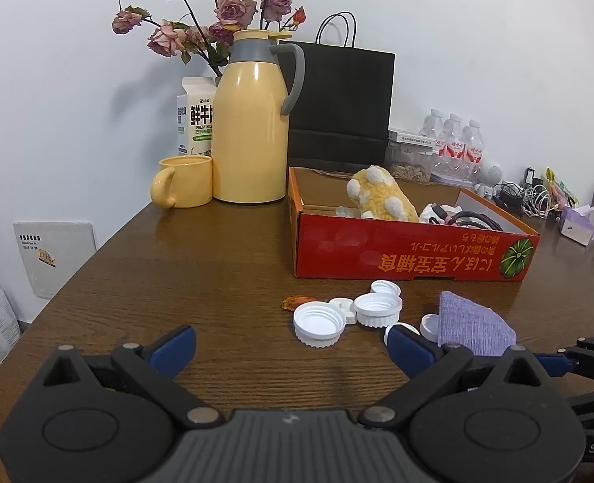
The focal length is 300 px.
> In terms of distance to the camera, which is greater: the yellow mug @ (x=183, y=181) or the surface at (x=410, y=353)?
the yellow mug @ (x=183, y=181)
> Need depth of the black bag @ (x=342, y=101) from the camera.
59.4 cm
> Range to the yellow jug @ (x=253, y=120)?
46.4 cm
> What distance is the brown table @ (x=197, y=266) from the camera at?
32.1 cm
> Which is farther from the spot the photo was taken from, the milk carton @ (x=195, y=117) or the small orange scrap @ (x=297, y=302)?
the milk carton
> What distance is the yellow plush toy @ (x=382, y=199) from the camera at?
30.2 cm
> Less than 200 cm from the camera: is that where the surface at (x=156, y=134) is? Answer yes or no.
yes
